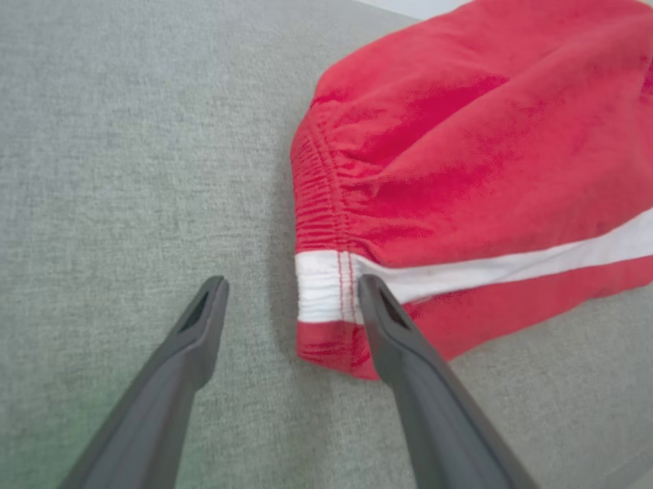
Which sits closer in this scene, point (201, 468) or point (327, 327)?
point (201, 468)

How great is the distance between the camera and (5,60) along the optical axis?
0.394 feet

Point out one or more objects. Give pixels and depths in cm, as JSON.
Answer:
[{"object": "red garment", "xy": [483, 136], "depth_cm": 13.7}]

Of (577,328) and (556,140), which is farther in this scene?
(577,328)

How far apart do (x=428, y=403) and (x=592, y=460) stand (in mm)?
138

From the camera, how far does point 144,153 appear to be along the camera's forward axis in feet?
0.396

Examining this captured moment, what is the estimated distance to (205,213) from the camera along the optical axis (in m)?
0.118

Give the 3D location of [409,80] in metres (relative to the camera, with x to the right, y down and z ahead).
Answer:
(0.034, -0.068, 0.142)

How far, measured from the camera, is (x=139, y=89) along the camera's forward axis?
0.138 meters

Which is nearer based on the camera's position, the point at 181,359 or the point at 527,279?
the point at 181,359

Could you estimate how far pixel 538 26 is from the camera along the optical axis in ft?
0.573

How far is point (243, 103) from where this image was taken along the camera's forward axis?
6.19 inches

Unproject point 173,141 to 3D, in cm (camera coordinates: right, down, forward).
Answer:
(-6.2, -4.2, 12.9)

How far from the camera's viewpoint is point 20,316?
8.1 cm

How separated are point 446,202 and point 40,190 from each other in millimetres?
142

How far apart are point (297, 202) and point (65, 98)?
10.3 cm

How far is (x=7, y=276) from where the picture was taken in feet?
0.275

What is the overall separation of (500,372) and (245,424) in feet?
0.366
